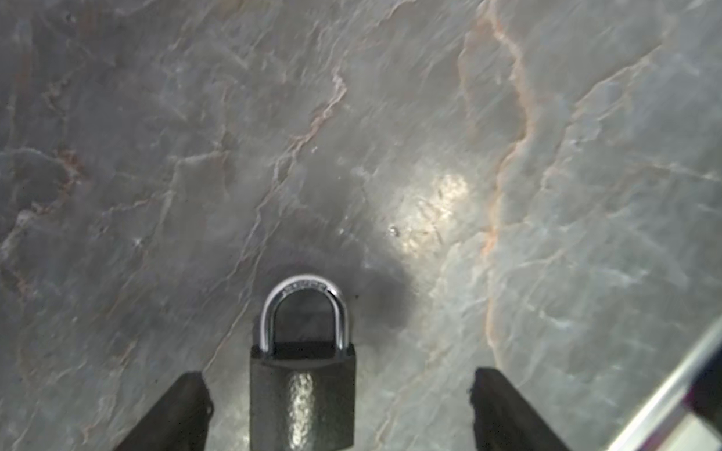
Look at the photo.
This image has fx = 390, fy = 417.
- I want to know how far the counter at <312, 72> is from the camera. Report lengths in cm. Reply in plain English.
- The counter at <312, 72> sits 11.1 cm from the camera.
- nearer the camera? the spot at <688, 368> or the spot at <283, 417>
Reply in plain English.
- For the spot at <688, 368> versus the spot at <283, 417>, closer to the camera is the spot at <283, 417>.
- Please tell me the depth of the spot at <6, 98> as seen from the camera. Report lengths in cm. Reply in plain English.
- From the viewpoint of this photo, the spot at <6, 98> is 9.8 cm away.
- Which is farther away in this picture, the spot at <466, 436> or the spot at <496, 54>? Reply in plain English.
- In this photo, of the spot at <466, 436> and the spot at <496, 54>, the more distant one is the spot at <466, 436>.
